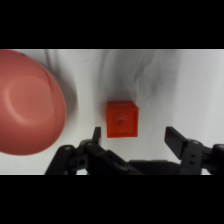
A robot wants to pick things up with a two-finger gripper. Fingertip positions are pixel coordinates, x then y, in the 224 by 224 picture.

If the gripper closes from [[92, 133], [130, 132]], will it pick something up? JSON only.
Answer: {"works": false, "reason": "finger_hits_object"}

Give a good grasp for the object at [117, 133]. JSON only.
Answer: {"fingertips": [[100, 118], [140, 117]]}

